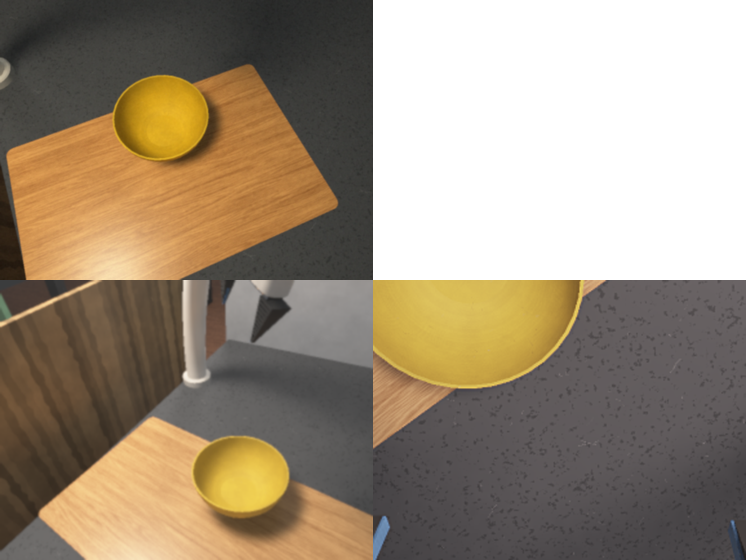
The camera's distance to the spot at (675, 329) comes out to 52.3 cm.
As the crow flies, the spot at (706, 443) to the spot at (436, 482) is 32.3 cm.
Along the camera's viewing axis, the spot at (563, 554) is 64.4 cm out.
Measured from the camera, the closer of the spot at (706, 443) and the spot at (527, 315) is the spot at (527, 315).
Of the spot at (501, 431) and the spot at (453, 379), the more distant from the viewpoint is the spot at (501, 431).
